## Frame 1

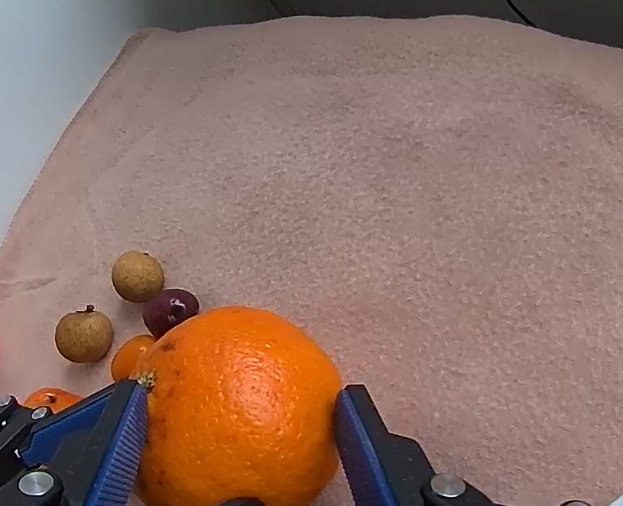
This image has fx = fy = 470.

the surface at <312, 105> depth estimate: 21.4 centimeters.
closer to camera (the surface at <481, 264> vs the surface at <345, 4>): The surface at <481, 264>.
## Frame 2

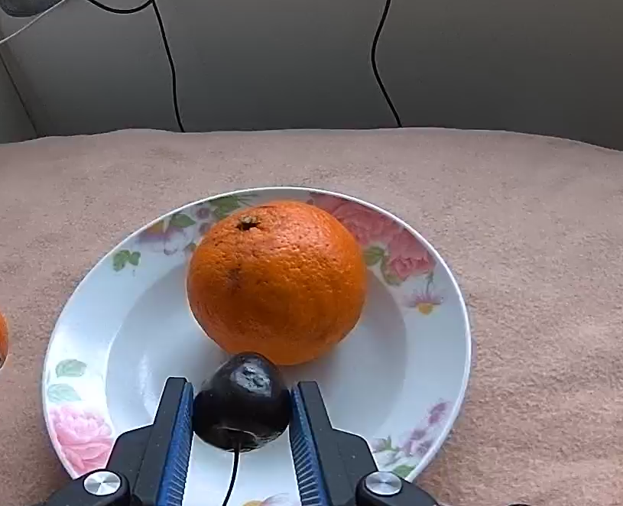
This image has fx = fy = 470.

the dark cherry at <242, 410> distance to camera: 10.7 centimeters.
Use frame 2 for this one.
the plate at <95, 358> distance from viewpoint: 19.1 centimeters.
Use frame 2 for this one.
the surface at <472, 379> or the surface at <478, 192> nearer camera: The surface at <472, 379>.
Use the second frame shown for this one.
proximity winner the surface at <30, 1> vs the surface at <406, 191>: The surface at <406, 191>.
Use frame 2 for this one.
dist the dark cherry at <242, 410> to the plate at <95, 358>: 11.7 centimeters.
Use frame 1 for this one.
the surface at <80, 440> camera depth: 8.3 centimeters.
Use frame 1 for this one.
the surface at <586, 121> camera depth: 14.7 centimeters.
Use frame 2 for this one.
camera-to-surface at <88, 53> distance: 47.6 centimeters.
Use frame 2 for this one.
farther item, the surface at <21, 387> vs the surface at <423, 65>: The surface at <423, 65>.
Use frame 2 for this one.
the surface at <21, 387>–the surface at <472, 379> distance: 22.2 centimeters.
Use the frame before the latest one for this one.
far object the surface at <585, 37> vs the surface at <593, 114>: The surface at <585, 37>.
